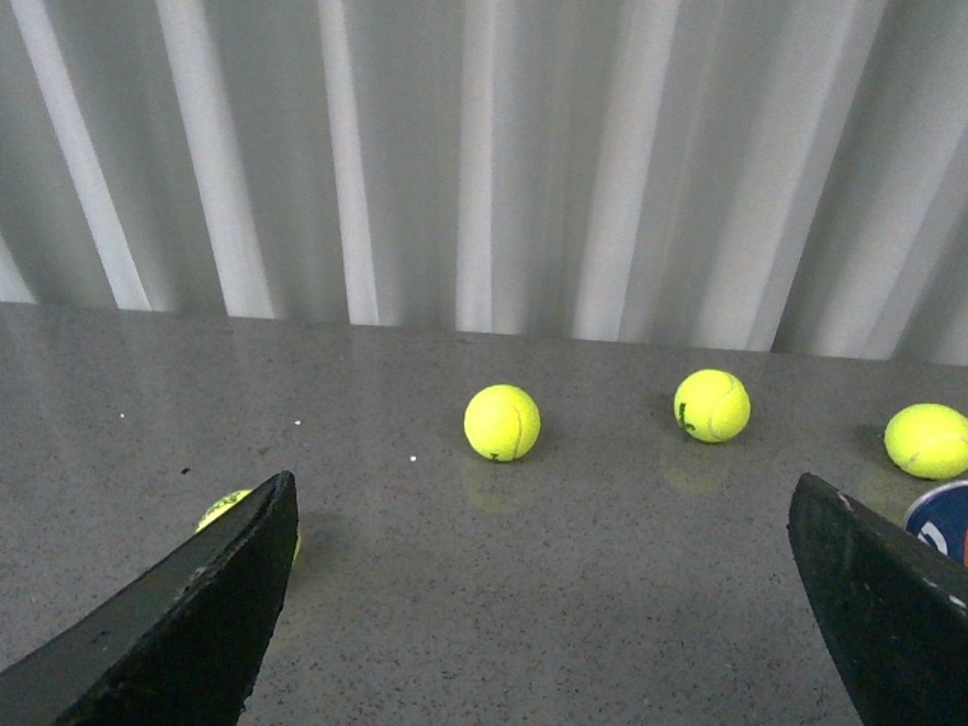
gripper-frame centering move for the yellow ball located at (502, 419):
0.9 centimetres right, then 22.3 centimetres down
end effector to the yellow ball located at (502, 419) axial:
34.8 centimetres
